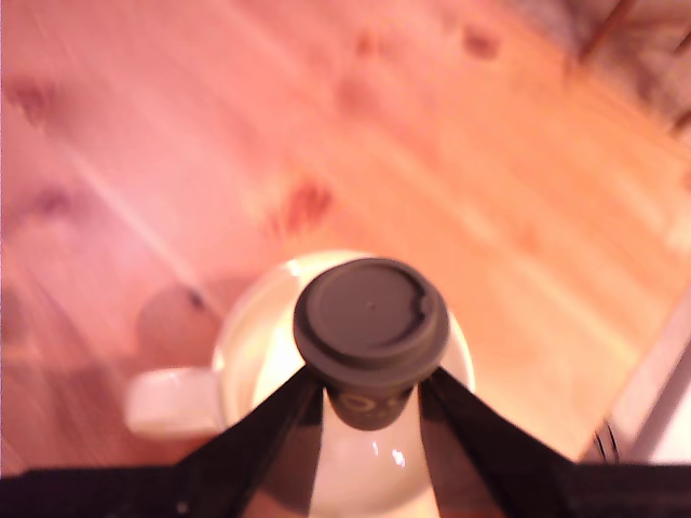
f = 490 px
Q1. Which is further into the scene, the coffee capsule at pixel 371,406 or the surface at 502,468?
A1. coffee capsule at pixel 371,406

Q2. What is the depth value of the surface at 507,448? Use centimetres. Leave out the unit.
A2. 8.1

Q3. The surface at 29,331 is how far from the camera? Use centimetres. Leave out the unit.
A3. 21.3

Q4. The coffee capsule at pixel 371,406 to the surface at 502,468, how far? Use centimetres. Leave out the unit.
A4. 3.9

